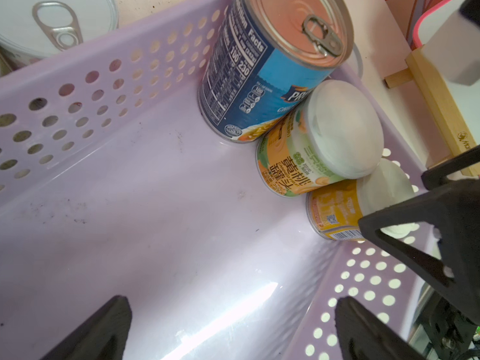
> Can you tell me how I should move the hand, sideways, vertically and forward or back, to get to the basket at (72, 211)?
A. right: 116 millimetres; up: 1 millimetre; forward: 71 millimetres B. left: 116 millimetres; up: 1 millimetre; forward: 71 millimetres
B.
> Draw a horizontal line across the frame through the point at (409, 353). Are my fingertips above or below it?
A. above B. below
A.
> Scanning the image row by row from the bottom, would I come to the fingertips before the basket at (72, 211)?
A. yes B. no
A.
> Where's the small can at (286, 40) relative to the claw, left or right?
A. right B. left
A.
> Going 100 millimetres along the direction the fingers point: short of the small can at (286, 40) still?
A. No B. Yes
A.
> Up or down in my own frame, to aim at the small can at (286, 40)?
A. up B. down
A.
